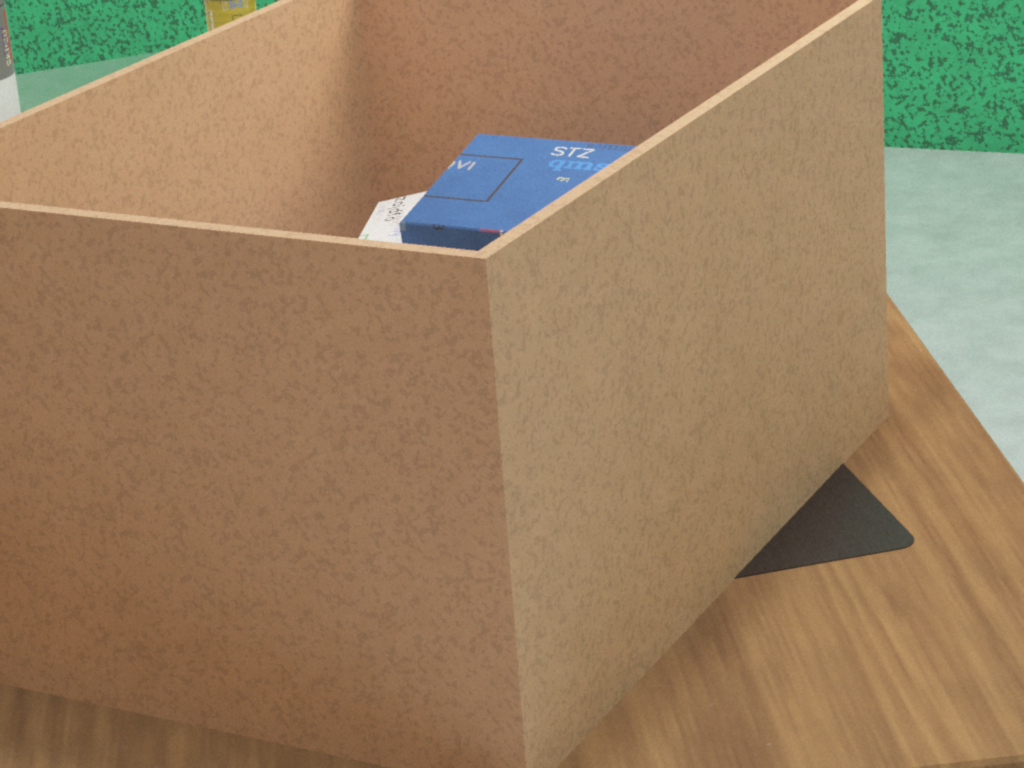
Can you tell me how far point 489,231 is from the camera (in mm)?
1183

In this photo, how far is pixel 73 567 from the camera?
41.23 inches

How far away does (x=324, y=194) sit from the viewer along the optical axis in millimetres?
1345

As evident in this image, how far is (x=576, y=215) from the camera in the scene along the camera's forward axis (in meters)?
0.954

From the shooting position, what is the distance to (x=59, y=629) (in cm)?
106.4

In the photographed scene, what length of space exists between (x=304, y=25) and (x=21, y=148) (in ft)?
0.768

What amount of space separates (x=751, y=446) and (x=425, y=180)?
1.034 feet

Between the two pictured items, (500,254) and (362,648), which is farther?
(362,648)

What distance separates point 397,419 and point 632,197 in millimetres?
137

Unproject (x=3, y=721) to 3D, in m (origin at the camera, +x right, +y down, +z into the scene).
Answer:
(-0.214, 0.142, 1.062)

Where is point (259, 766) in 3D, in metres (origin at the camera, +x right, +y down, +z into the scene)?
(-0.101, 0.153, 1.012)

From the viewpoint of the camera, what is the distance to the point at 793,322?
3.821 feet

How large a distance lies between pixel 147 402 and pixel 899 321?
1.844 feet

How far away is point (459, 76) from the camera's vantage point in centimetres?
133.9

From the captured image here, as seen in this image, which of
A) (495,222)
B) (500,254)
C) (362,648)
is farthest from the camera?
(495,222)

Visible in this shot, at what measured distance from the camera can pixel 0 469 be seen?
1047 millimetres

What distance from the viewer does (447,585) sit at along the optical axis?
0.956 metres

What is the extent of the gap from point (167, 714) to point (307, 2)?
0.424 m

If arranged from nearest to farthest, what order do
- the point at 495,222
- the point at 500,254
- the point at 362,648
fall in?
the point at 500,254
the point at 362,648
the point at 495,222

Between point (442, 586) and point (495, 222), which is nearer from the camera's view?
point (442, 586)

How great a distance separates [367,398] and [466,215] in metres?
0.273

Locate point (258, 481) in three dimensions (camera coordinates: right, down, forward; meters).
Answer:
(-0.099, 0.038, 0.982)

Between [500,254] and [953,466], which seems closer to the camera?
[500,254]
